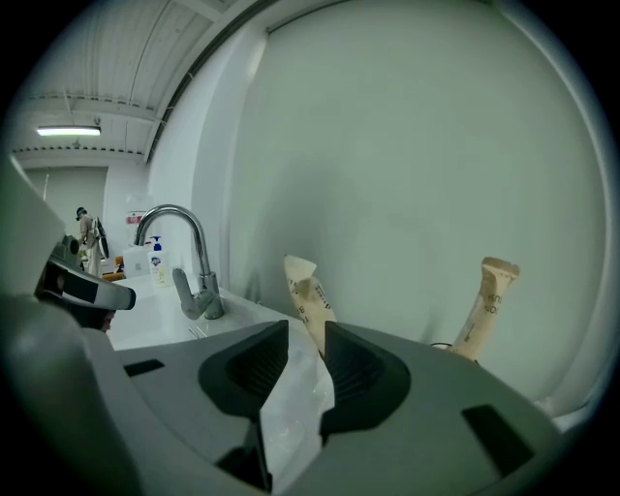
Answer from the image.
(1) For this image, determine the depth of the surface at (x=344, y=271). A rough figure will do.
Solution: 14 in
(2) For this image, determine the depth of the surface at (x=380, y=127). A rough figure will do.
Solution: 11 in
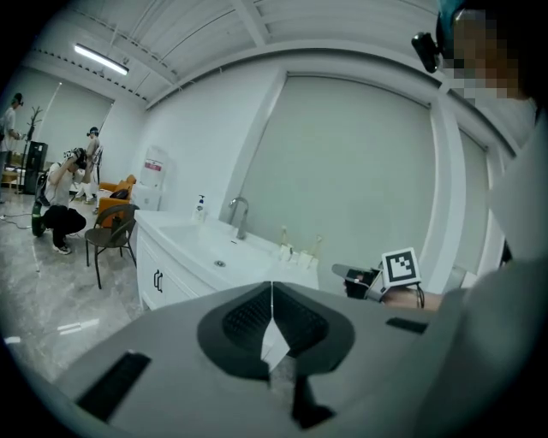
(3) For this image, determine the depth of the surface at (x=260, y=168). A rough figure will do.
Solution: 41 in
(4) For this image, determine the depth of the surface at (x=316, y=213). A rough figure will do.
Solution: 35 in
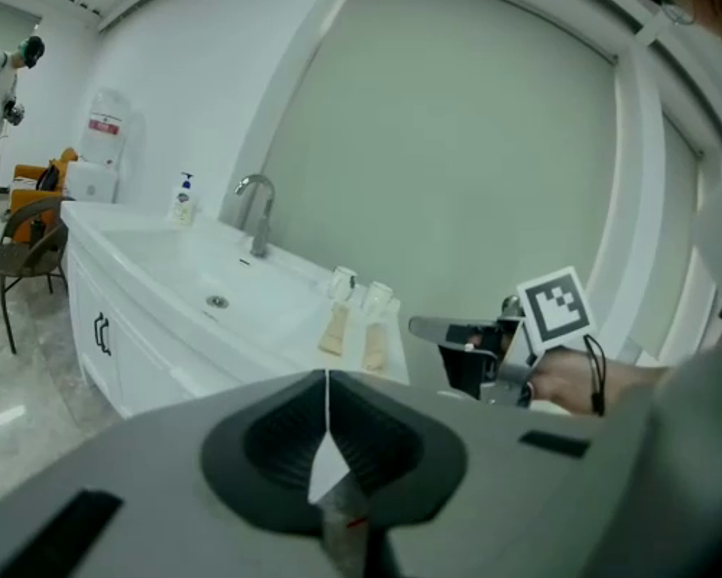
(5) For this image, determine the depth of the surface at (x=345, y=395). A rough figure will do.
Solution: 4 in
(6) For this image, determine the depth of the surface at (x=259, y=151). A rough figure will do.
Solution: 30 in
